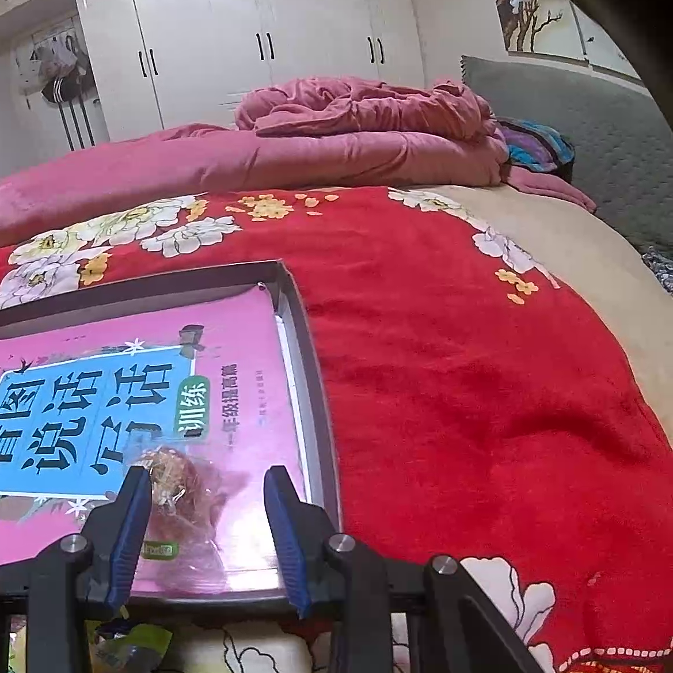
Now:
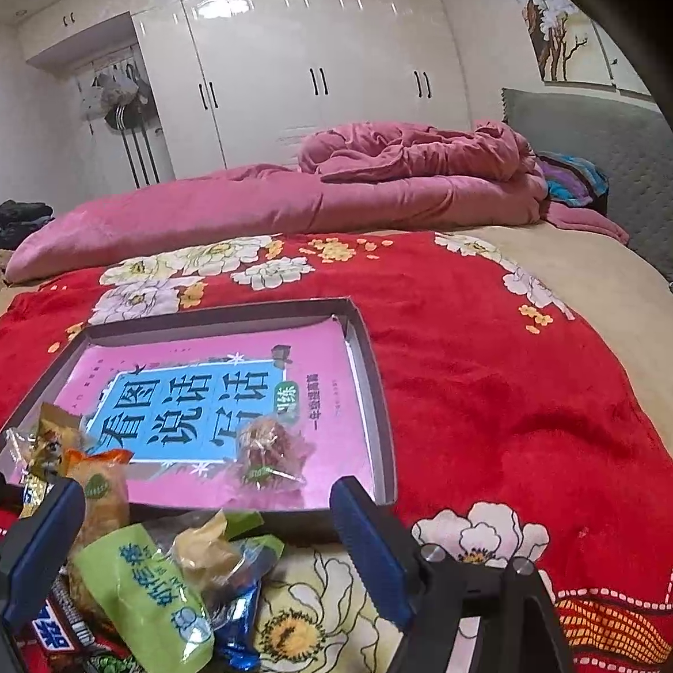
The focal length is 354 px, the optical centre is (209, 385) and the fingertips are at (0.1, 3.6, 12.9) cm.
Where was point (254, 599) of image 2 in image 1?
out of view
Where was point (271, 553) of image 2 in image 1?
[149, 653]
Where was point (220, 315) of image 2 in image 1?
[121, 291]
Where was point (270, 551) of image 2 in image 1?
[147, 651]
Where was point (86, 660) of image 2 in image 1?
out of view
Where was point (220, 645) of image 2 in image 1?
out of view
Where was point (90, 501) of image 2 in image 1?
out of view
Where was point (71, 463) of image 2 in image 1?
out of view
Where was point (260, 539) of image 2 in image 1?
[135, 633]
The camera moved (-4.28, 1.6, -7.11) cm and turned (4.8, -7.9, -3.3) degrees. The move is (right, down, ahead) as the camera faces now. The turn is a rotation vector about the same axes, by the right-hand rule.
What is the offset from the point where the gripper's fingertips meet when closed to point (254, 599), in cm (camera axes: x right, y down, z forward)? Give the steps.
Same point in image 1: out of view, so can't triangulate
Estimated depth ≈ 14.9 cm
Right of the camera ≈ 2.2 cm
Down from the camera ≈ 10.4 cm
Offset = (right, down, depth) − fingertips = (2.2, 10.4, 14.9) − (0.1, 3.6, 12.9) = (2.1, 6.8, 2.0) cm
Is that point where the fingertips would close? no
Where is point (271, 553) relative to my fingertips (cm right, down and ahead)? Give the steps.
Same point in image 1: (149, 653)
Lens distortion: too large to triangulate
Estimated depth ≈ 15.8 cm
Right of the camera ≈ 3.0 cm
Down from the camera ≈ 8.2 cm
Offset = (right, down, depth) − fingertips = (3.0, 8.2, 15.8) − (0.1, 3.6, 12.9) = (2.9, 4.6, 2.9) cm
Is that point where the fingertips would close? no
